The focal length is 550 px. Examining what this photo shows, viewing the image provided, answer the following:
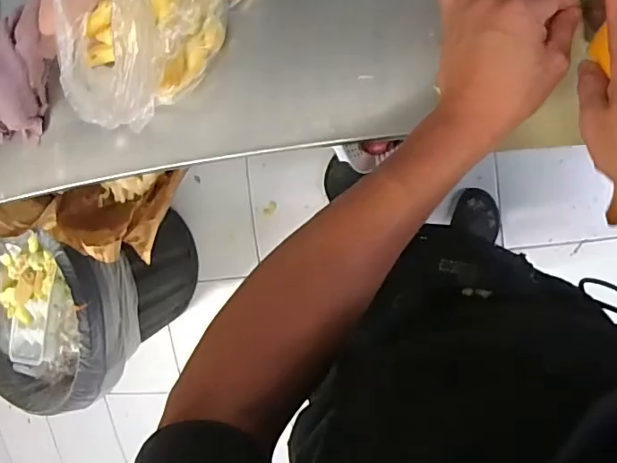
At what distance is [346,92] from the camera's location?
0.430 m

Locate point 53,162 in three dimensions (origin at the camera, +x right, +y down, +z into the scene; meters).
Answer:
(-0.256, -0.065, 0.496)

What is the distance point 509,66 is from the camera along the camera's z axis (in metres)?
0.308

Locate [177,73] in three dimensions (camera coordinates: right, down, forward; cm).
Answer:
(-11.4, -12.4, 43.0)

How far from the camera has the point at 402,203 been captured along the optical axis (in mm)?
319

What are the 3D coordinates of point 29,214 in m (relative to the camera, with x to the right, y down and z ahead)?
(-0.426, -0.026, 0.743)

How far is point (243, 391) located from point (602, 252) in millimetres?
1193

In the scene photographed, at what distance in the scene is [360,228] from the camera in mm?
314

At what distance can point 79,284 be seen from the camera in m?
0.863

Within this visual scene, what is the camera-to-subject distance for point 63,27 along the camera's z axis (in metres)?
0.423

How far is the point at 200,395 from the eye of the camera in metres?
0.290

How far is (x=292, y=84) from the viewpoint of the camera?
44.4cm

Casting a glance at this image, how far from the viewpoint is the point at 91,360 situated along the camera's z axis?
888 mm
